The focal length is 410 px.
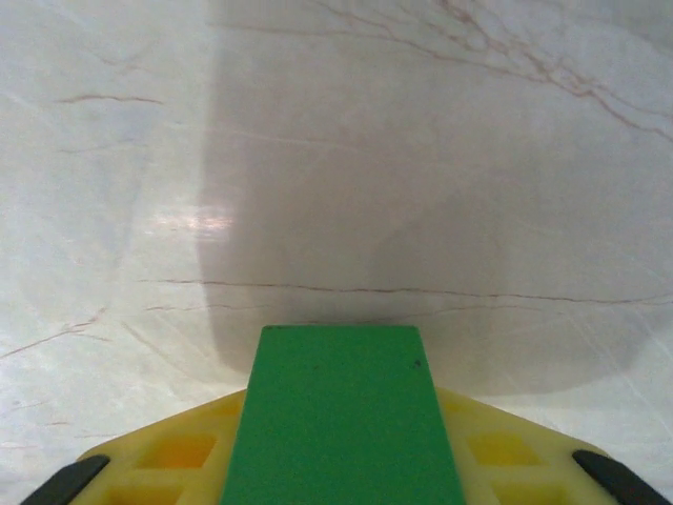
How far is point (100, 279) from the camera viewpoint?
0.091 m

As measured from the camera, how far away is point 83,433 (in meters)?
0.117

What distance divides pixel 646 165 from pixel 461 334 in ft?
0.150

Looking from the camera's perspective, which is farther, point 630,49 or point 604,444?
point 604,444

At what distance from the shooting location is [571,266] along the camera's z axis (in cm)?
8.0

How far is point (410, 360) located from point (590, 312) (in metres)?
0.039

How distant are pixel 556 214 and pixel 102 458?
0.283ft

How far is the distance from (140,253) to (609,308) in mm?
98

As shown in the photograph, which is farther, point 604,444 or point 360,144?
point 604,444

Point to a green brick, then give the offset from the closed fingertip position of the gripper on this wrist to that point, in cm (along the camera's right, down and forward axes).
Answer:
(343, 410), offset (0.0, -0.9, -2.4)

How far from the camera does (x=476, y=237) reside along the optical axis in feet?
0.258

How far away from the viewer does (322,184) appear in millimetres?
77

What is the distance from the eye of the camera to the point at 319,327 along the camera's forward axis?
89 millimetres

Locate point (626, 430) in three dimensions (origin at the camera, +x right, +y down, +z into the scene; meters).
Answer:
(0.071, 0.042, 0.098)

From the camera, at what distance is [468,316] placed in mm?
87

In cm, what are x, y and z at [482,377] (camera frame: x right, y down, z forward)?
(3.5, 2.8, 9.4)

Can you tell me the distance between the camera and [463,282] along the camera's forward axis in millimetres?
83
